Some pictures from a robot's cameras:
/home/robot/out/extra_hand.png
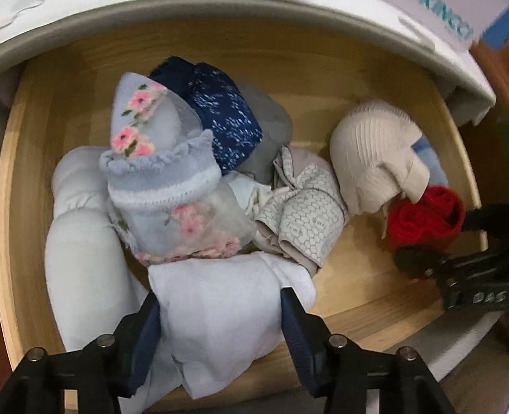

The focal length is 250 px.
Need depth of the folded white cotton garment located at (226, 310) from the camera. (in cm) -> 9.9
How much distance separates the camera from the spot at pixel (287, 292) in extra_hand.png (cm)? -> 11.0
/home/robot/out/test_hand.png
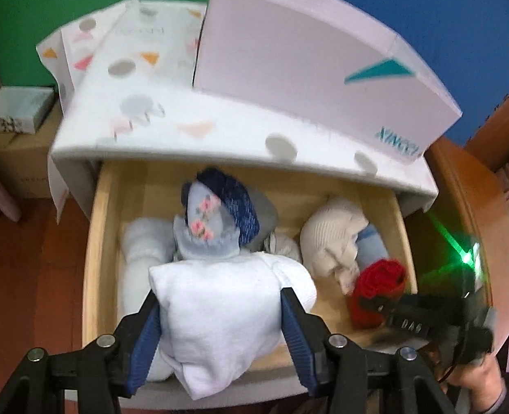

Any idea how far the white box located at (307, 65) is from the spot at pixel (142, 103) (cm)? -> 15.5
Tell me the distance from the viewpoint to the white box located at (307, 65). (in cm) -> 19.7
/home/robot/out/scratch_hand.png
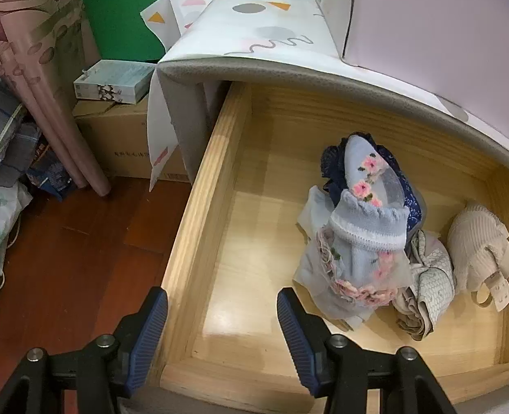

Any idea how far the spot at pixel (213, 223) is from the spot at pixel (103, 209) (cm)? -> 54.9
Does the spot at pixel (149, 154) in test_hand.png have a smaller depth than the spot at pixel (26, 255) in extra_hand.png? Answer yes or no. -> No
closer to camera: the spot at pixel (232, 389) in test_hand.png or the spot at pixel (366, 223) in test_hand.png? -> spot at pixel (232, 389) in test_hand.png
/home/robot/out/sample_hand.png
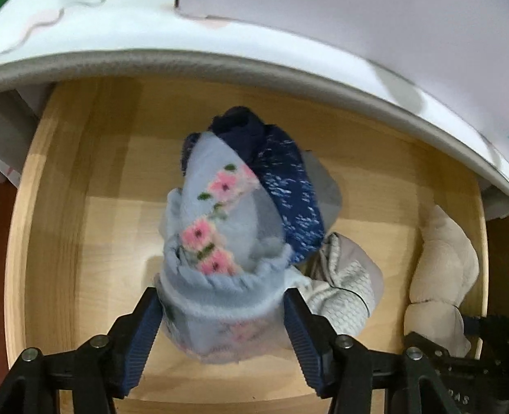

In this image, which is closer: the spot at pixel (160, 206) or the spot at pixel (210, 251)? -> spot at pixel (210, 251)
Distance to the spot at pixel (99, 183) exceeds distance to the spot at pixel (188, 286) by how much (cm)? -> 8.1
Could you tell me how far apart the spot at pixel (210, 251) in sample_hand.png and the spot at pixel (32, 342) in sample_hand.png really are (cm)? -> 11.6
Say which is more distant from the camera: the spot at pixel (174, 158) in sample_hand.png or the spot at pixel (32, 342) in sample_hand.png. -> spot at pixel (174, 158) in sample_hand.png
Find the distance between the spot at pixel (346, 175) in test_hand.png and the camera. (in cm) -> 24.9
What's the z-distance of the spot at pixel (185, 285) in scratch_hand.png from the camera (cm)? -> 13.5
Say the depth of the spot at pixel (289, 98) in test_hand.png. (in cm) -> 23.3
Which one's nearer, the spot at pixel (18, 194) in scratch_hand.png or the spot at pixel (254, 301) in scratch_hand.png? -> spot at pixel (254, 301) in scratch_hand.png
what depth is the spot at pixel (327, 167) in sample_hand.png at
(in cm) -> 23.4
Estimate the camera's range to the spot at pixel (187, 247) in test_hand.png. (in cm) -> 21.5
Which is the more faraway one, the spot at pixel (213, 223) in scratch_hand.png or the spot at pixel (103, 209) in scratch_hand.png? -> spot at pixel (103, 209) in scratch_hand.png
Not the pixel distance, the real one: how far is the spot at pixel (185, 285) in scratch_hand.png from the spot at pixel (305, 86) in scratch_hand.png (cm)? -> 13.8
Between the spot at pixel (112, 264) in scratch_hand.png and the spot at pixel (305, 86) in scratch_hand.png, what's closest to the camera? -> spot at pixel (305, 86) in scratch_hand.png
